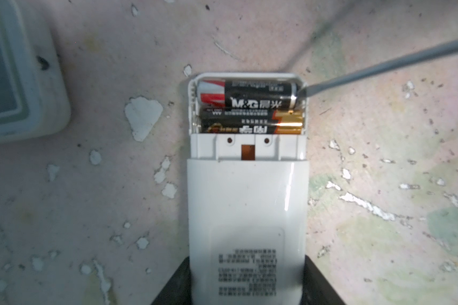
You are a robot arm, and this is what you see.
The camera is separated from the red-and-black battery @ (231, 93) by 8 cm.
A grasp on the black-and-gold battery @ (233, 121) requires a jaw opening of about 1 cm.
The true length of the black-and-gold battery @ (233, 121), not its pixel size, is 5 cm.
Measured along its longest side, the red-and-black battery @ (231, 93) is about 5 cm.
